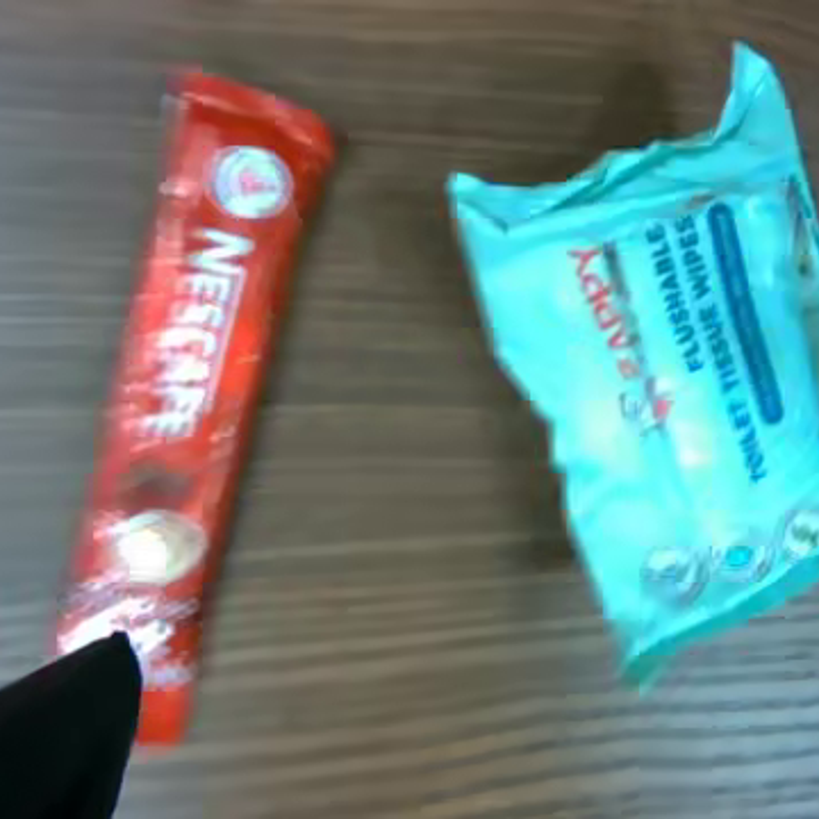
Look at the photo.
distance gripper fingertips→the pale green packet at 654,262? 91 millimeters
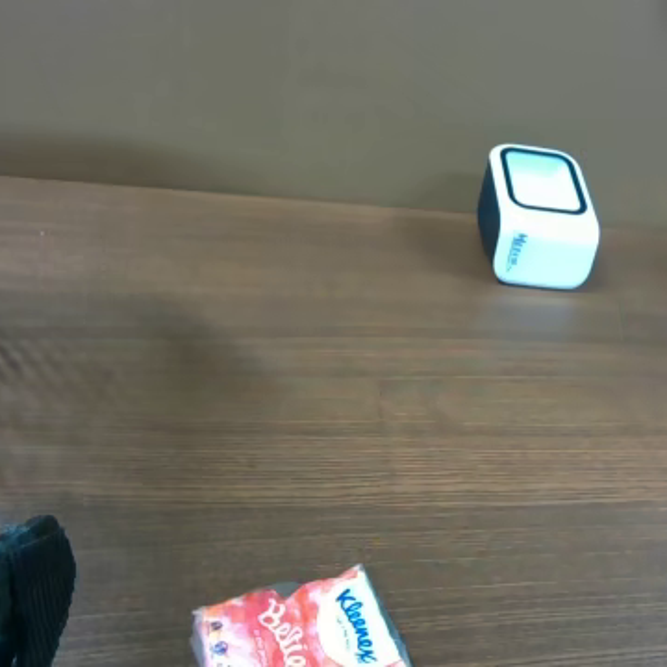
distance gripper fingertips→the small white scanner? 447 millimeters
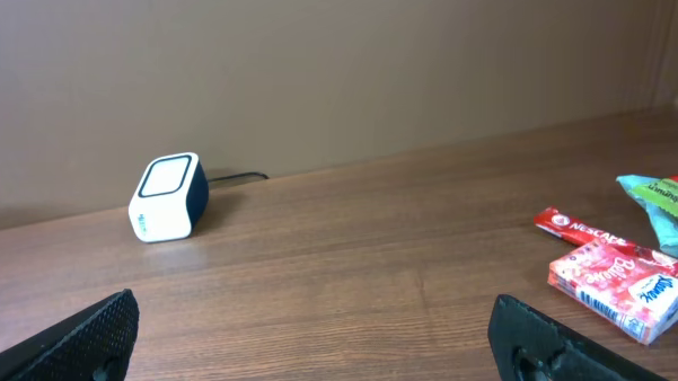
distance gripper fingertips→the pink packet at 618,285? 296 millimeters
